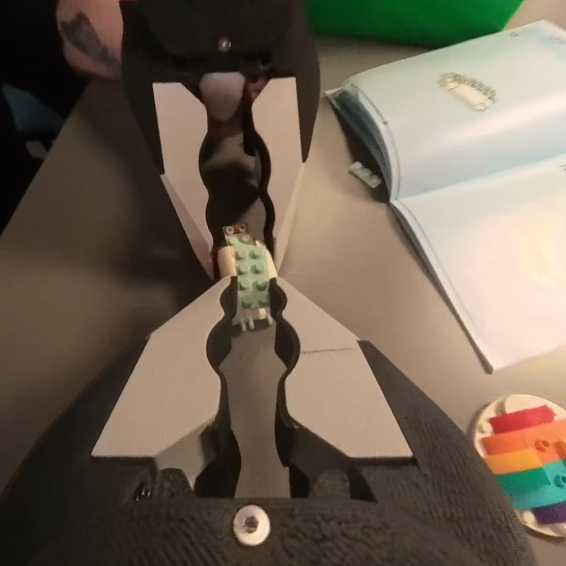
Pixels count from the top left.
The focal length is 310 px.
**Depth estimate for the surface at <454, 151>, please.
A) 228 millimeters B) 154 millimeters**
A

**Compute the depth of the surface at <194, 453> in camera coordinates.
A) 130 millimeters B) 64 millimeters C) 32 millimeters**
B

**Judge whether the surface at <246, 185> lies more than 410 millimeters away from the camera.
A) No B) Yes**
A

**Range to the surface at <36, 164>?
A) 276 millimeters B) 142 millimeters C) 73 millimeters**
A

